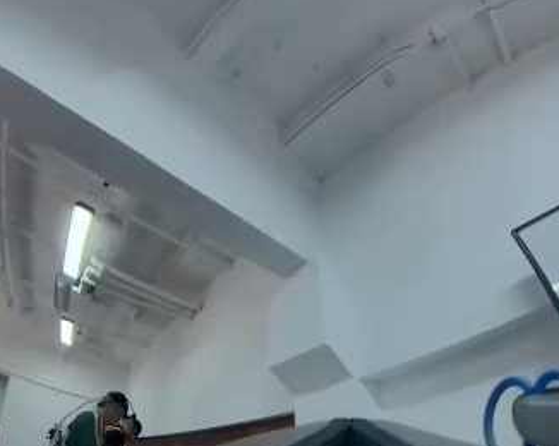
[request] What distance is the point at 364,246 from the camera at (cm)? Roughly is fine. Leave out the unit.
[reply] 139
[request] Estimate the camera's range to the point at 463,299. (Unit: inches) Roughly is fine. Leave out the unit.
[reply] 31
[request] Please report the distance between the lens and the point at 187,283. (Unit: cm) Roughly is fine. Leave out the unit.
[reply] 329
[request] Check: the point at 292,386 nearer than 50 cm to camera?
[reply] No
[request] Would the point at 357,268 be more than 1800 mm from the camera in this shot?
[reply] No
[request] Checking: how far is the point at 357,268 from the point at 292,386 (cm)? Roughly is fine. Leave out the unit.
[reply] 72
